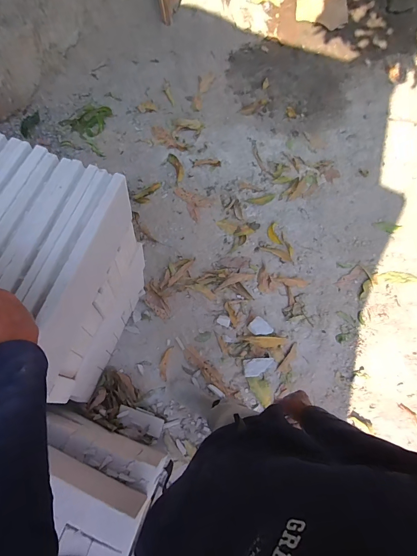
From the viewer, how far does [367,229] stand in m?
1.860

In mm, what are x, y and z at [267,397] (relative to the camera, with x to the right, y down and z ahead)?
(260, 537, 1378)

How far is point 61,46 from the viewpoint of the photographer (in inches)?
79.08

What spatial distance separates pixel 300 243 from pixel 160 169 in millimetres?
940

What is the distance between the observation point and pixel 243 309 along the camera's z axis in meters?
1.555

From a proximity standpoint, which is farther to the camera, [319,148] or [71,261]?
[319,148]

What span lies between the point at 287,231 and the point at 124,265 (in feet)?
3.571

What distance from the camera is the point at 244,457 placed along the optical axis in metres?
0.404

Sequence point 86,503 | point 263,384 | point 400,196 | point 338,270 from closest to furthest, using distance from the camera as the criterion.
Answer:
point 86,503, point 263,384, point 338,270, point 400,196

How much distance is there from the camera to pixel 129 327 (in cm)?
141.1

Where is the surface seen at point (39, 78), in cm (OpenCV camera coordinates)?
(-104.5, -122.2, 193.4)

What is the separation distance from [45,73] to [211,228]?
4.742ft

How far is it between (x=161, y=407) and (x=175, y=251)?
78.7 cm

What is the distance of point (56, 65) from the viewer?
6.654 ft

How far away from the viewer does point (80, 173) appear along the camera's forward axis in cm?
81.1

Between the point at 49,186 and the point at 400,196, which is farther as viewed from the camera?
the point at 400,196

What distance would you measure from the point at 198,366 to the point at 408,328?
1.096m

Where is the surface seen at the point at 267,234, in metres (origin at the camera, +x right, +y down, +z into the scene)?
(0.323, -0.241, 1.775)

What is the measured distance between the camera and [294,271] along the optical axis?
168.6 centimetres

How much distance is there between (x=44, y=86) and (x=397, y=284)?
2.402 m

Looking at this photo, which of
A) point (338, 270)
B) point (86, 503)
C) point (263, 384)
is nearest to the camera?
point (86, 503)

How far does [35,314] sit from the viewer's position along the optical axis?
2.114ft

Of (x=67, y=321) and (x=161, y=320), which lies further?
(x=161, y=320)
